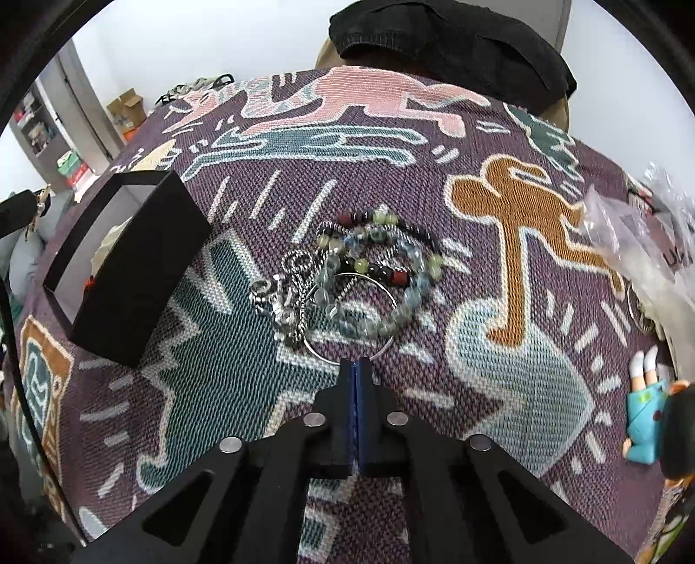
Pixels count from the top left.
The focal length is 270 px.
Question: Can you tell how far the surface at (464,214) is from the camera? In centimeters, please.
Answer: 16.6 centimeters.

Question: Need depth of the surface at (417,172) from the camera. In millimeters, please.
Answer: 182 millimeters.

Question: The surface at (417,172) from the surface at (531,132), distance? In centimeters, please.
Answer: 18.8 centimeters.

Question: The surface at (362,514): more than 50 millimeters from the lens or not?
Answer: Yes.

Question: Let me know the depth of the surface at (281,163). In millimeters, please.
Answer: 198 millimeters.

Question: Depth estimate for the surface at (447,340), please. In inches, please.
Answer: 5.1 inches.

